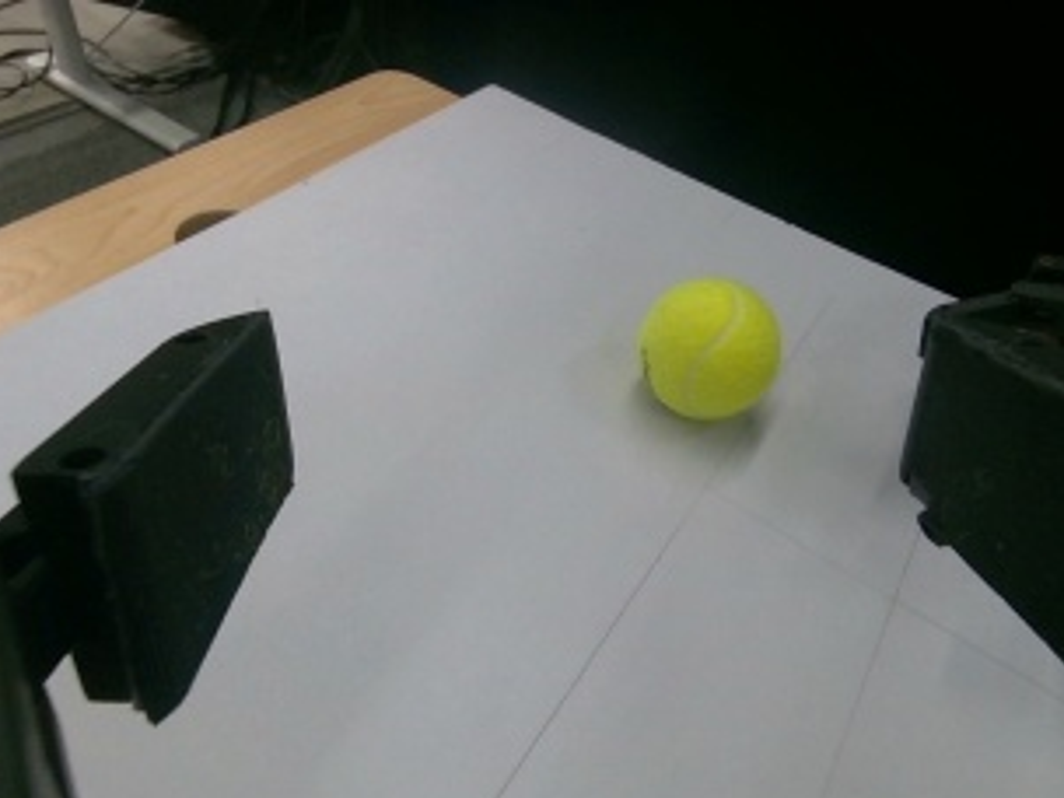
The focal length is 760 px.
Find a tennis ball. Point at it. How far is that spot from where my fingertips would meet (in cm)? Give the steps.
Where the fingertips would meet: at (582, 387), depth ≈ 10.8 cm
Tennis ball: at (712, 327), depth ≈ 33.4 cm
Ahead = object depth - fingertip depth = 33.4 - 10.8 = 22.6 cm
Right of the fingertips ≈ 6.7 cm
Down from the fingertips ≈ -3.6 cm
Total distance = √(ahead² + right² + down²) = √(22.6² + 6.7² + (-3.6)²) = 23.8 cm
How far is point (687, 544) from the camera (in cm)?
32.7
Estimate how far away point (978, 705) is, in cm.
29.6
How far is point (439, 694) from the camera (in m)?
0.265
